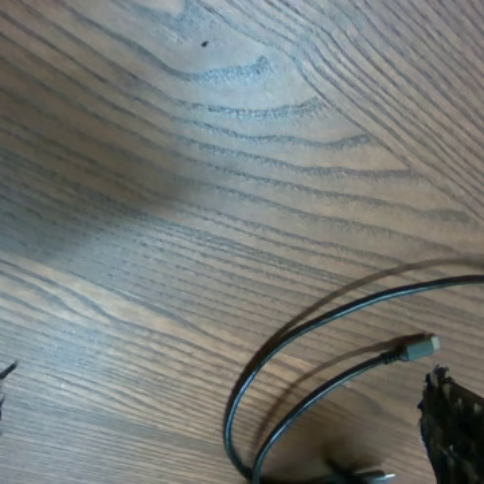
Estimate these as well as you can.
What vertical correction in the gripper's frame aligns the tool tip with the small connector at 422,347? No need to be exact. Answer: It's 11 cm down in the gripper's frame.
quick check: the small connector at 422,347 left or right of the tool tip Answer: Easy: right.
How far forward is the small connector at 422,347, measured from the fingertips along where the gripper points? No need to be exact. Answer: Something like 15 cm.
